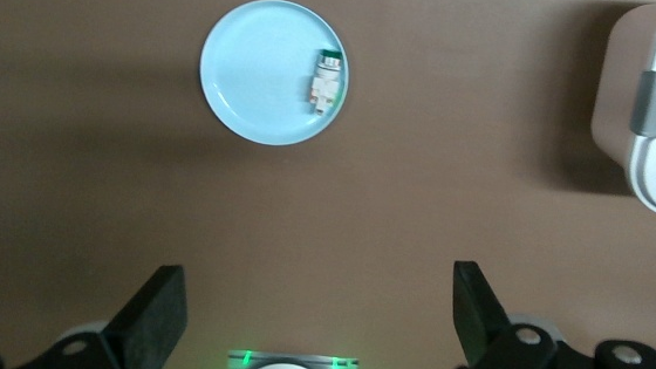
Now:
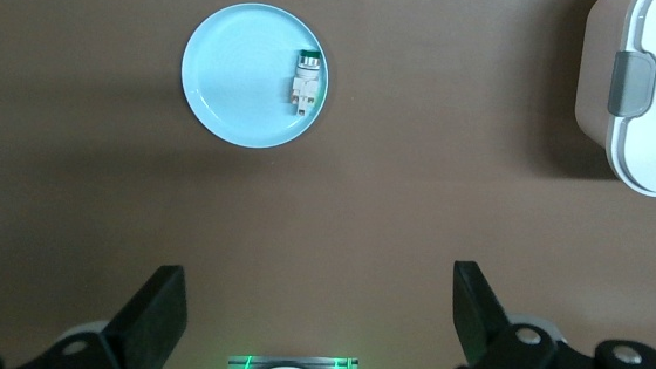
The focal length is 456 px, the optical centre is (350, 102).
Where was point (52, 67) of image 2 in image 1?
[69, 52]
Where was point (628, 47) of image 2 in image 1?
[655, 67]
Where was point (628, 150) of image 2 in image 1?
[648, 169]
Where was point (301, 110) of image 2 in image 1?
[319, 110]
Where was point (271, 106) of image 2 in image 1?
[288, 103]
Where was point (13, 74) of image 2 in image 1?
[30, 57]
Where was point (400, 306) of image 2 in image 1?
[403, 309]
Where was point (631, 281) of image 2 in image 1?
[635, 297]
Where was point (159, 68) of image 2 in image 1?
[178, 60]
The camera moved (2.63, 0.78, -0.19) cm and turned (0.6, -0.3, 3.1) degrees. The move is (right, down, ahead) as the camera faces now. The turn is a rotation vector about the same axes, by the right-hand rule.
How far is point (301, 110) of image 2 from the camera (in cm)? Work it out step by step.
Same point in image 1: (319, 110)
Lens distortion: small
With the camera's turn undone = (319, 110) rotated by (-0.6, 0.3, -3.1) degrees = (322, 116)
Disparity in x = 322 - 301 = 21 px
Pixels from centre = 322 - 350 = -28 px
Depth = (focal length * move right - pixels from centre * move ahead) / disparity = (456 * 2.63 - (-28) * (-0.19)) / 21 = (1199.28 - 5.32) / 21 = 1193.96 / 21 = 56.9 cm
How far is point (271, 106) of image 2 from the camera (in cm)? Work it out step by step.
Same point in image 1: (288, 103)
Lens distortion: small
With the camera's turn undone = (288, 103) rotated by (-0.6, 0.3, -3.1) degrees = (291, 111)
Disparity in x = 291 - 271 = 20 px
Pixels from centre = 291 - 350 = -59 px
Depth = (focal length * move right - pixels from centre * move ahead) / disparity = (456 * 2.63 - (-59) * (-0.19)) / 20 = (1199.28 - 11.21) / 20 = 1188.07 / 20 = 59.4 cm
